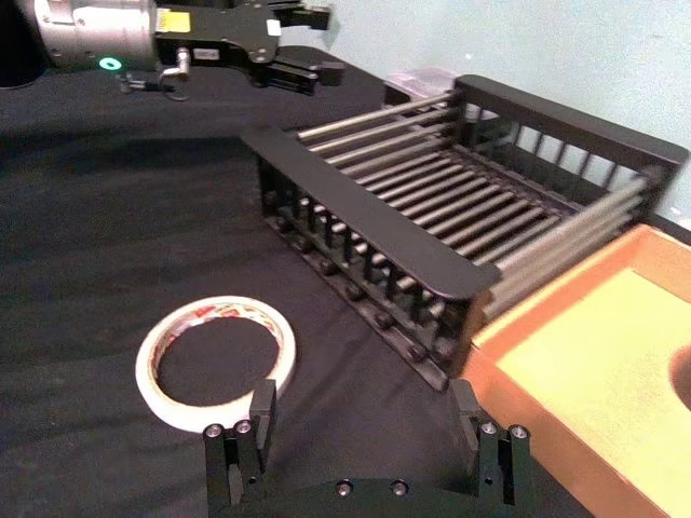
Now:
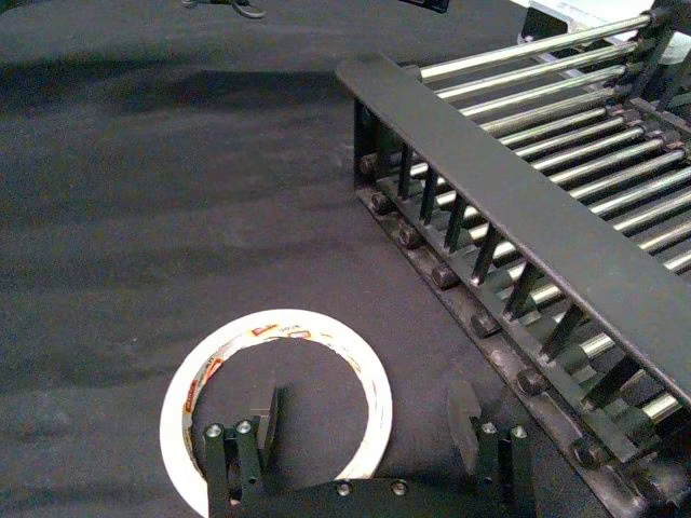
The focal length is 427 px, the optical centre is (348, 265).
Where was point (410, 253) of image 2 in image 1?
[305, 255]
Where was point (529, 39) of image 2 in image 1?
[389, 106]
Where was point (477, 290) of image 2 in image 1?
[348, 270]
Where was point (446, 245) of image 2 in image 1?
[326, 245]
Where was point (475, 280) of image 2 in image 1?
[346, 263]
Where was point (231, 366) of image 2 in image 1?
[183, 338]
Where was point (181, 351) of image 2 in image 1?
[144, 332]
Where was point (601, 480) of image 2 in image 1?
[425, 368]
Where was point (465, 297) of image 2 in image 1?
[343, 278]
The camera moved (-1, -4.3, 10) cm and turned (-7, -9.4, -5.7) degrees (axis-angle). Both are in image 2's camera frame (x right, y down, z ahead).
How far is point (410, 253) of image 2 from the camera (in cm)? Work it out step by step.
Same point in image 1: (305, 255)
Lens distortion: small
With the camera's turn undone = (305, 255) rotated by (7, 9.4, 5.7) degrees = (379, 202)
Parallax in y = 202 - 253 = -51 px
Pixels from centre = 202 - 265 = -63 px
Depth = (focal length * move down - pixels from centre * move ahead) / parallax = (427 * (-4.3) - (-63) * 10) / (-51) = (-1836.1 - (-630)) / (-51) = -1206.1 / (-51) = 23.6 cm
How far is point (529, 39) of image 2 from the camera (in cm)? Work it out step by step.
Same point in image 1: (389, 106)
Lens distortion: small
With the camera's turn undone = (389, 106) rotated by (7, 9.4, 5.7) degrees = (486, 46)
Parallax in x = 486 - 529 = -43 px
Pixels from centre = 486 - 348 = 138 px
Depth = (focal length * move right - pixels from centre * move ahead) / parallax = (427 * (-1) - 138 * 10) / (-43) = (-427 - 1380) / (-43) = -1807 / (-43) = 42.0 cm
